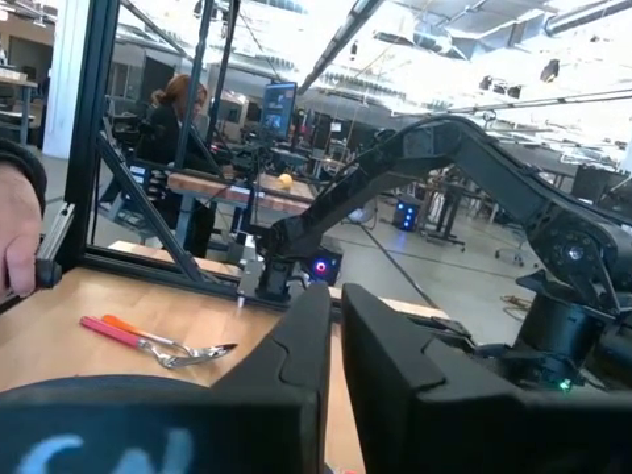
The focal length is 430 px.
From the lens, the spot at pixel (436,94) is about 482 cm away.
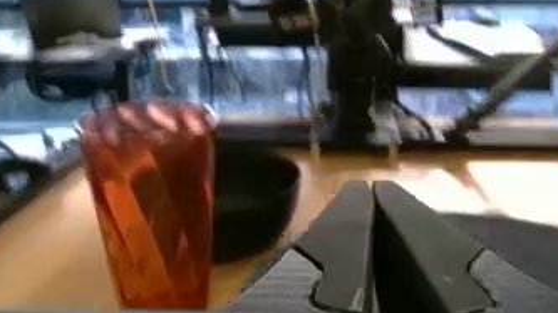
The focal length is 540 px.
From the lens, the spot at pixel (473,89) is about 99 cm away.
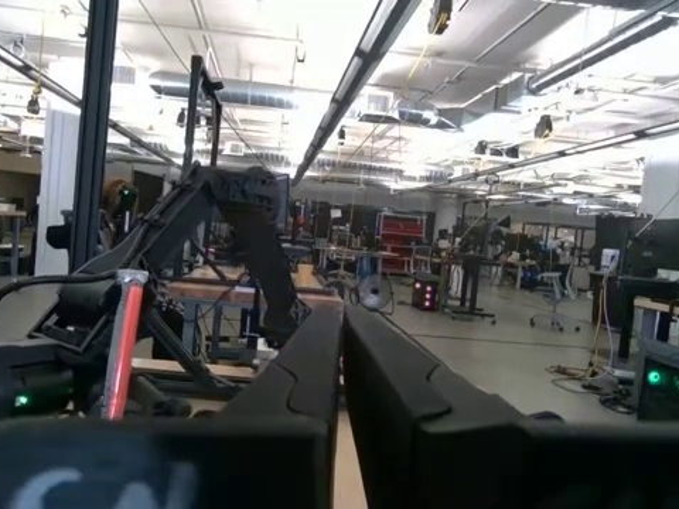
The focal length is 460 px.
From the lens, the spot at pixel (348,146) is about 490 cm away.
